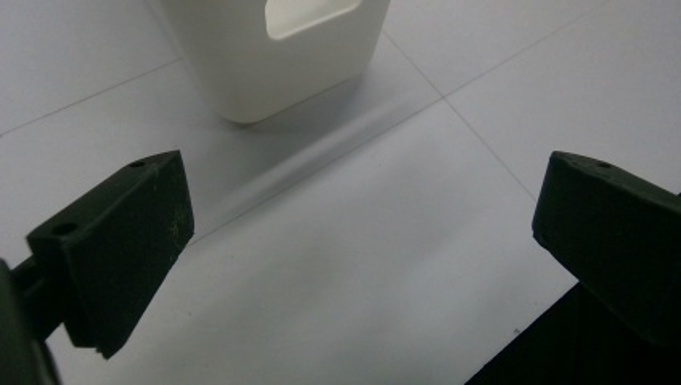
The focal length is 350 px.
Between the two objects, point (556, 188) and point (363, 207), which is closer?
point (556, 188)

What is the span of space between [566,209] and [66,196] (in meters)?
0.187

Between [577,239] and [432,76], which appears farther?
[432,76]

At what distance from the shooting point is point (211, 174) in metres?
0.161

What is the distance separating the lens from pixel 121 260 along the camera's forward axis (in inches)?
2.52

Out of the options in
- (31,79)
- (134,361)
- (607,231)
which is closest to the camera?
(607,231)

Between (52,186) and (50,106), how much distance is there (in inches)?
1.72

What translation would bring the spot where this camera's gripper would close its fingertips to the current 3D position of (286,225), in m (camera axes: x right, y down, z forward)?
(-0.029, 0.019, 0.047)

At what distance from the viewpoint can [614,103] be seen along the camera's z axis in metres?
0.195

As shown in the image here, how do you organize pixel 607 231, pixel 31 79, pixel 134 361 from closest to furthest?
pixel 607 231 < pixel 134 361 < pixel 31 79

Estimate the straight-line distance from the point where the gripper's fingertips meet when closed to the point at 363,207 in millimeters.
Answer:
54

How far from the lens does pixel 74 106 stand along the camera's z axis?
0.553 ft

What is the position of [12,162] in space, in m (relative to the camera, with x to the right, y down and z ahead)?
(-0.148, -0.014, 0.155)

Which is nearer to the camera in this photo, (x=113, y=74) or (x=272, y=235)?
(x=272, y=235)

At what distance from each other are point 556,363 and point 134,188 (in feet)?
0.536

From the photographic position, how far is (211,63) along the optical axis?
12.6 cm

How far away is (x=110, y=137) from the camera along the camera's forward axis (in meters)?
0.164

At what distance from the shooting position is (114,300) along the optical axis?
0.062 meters

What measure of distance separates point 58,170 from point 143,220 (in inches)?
4.82

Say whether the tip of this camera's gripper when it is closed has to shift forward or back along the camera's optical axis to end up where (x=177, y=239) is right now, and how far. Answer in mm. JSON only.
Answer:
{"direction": "back", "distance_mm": 23}

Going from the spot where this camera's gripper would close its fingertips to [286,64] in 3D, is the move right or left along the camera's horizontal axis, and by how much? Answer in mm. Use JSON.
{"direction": "left", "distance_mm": 26}

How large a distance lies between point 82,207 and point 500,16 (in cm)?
23.7

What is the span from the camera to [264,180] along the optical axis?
162 millimetres

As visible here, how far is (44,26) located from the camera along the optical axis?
0.605 feet

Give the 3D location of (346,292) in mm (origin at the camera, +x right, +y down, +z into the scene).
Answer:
(2, 42, 146)

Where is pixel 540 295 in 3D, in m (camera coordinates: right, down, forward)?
(0.088, 0.045, 0.152)

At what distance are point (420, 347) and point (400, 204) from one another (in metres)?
0.061
